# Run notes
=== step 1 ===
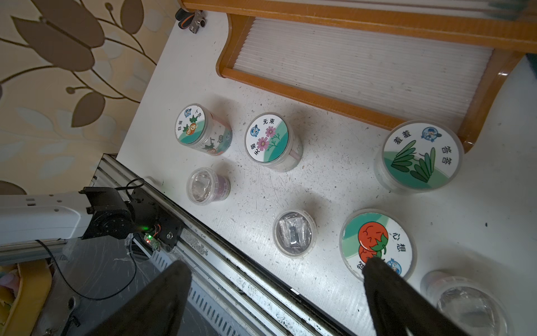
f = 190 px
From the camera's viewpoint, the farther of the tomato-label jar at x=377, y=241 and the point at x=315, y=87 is the point at x=315, y=87.
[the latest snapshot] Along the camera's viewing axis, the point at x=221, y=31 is 0.521m out.
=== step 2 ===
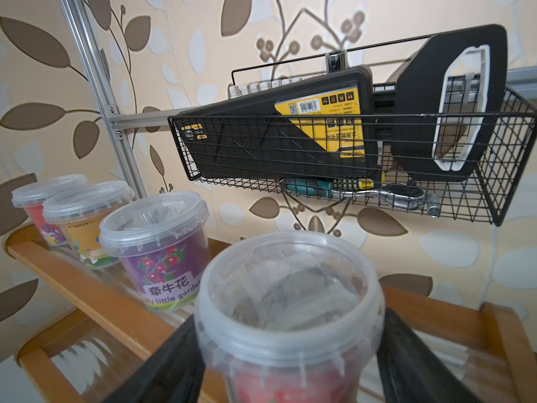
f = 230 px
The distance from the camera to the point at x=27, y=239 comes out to 0.321m.
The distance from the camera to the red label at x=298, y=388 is 0.061m.
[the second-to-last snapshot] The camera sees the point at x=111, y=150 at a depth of 0.633m.
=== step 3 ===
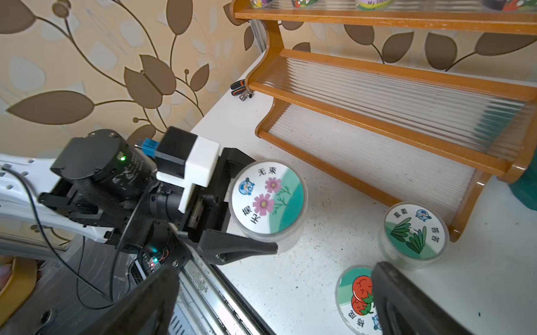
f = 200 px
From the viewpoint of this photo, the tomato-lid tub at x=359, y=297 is 0.280m away.
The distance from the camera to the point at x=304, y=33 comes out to 0.711m.
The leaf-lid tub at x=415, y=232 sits 0.296m from the camera.
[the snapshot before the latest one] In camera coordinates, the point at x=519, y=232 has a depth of 0.274m.
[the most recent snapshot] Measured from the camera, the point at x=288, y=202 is 0.214m away.
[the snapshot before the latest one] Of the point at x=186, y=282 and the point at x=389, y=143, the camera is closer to the point at x=186, y=282.
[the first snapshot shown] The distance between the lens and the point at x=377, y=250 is 0.223m.
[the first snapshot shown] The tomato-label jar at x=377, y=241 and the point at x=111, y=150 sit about 0.796m from each other.
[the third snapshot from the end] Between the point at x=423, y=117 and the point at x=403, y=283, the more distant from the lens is the point at x=423, y=117.
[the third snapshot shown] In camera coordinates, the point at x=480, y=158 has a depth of 0.252m.
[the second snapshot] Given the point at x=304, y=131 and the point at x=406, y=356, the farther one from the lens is the point at x=304, y=131.
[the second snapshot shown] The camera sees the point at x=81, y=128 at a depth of 0.645m.
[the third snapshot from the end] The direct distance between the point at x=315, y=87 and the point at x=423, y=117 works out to 0.194m.
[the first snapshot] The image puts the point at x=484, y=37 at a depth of 0.164m.
